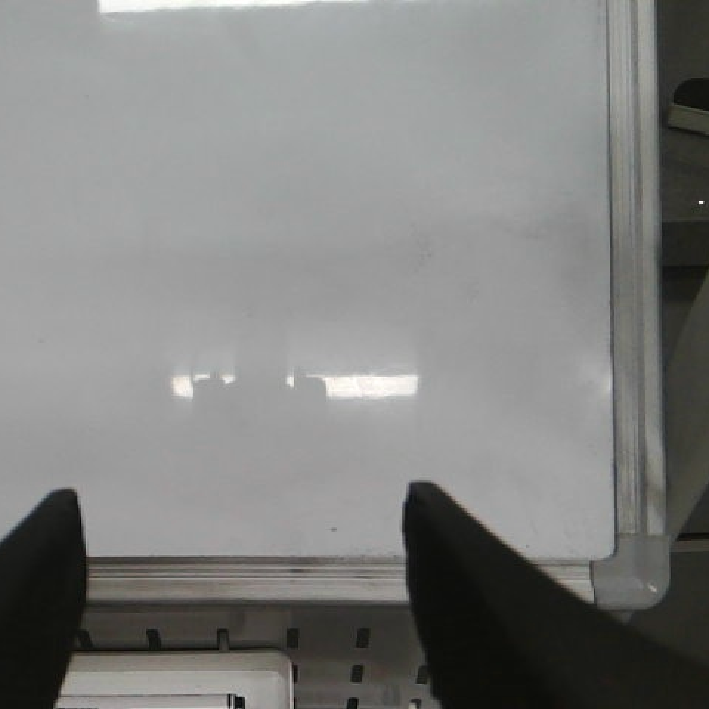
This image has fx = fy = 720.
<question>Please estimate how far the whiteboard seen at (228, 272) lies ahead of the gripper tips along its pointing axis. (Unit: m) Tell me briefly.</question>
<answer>It's 0.196 meters.</answer>
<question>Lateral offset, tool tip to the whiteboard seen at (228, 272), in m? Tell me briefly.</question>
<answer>Roughly 0.006 meters to the left.</answer>
